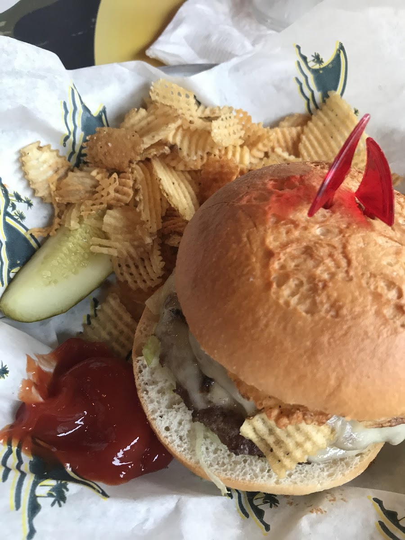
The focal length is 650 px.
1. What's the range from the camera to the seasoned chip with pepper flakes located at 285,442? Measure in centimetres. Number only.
28.6
